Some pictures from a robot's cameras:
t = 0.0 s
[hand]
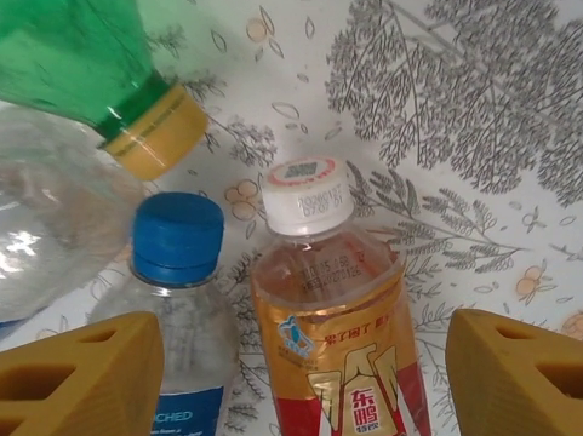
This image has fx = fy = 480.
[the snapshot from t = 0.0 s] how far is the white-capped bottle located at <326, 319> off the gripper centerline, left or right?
Right: 0.7 cm
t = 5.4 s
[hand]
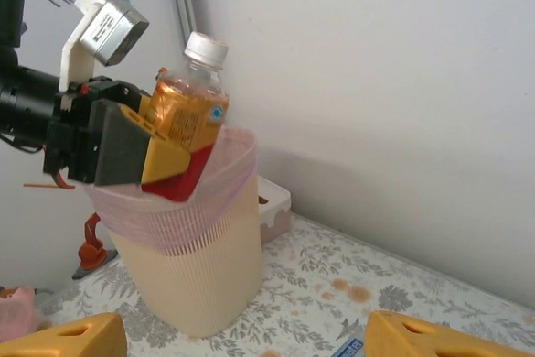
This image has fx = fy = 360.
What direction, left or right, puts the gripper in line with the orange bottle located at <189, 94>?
Left
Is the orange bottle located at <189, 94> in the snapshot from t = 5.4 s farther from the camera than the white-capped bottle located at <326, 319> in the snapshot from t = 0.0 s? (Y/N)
Y
